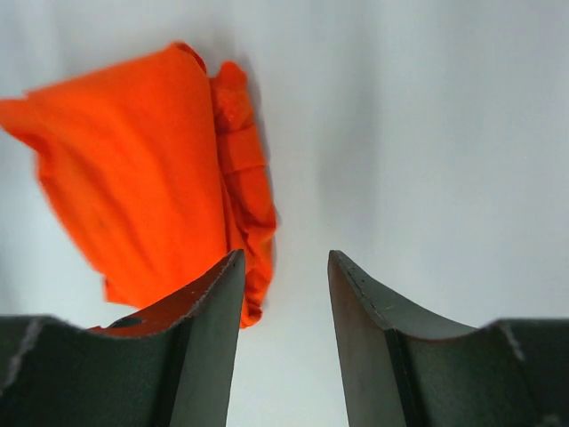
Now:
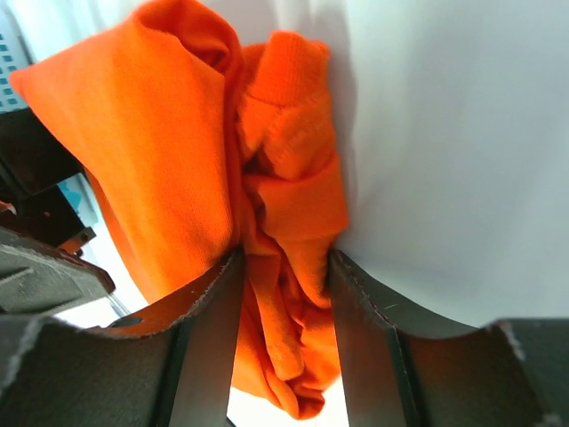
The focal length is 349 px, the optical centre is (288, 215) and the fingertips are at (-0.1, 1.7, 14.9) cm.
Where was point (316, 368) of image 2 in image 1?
[253, 280]
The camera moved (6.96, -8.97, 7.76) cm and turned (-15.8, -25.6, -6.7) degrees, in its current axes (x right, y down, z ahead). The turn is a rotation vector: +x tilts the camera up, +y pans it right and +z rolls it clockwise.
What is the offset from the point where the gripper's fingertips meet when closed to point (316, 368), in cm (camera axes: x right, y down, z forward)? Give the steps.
Match in image 1: (253, 280)
Lens distortion: small
Corrected for the turn = (253, 280) rotated by (15.8, 25.6, 6.7) degrees = (412, 187)
Parallax in y = 187 - 368 = -181 px
Pixels from centre = 187 - 215 = -28 px
Depth = (focal length · move down - pixels from centre · move ahead) / parallax = (349 · (-8.97) - (-28) · 7.76) / (-181) = (-3130.53 - (-217.28)) / (-181) = -2913.25 / (-181) = 16.1 cm
Right of the camera = (x - centre x) · depth / focal length = (316 - 288) · 16.1 / 349 = 1.3 cm
Down from the camera = (y - centre y) · depth / focal length = (368 - 215) · 16.1 / 349 = 7.1 cm
From the fingertips = (right, down, depth) - fingertips = (1.3, 7.1, 16.1) - (-0.1, 1.7, 14.9) = (1.4, 5.4, 1.2) cm
Between the fingers? no
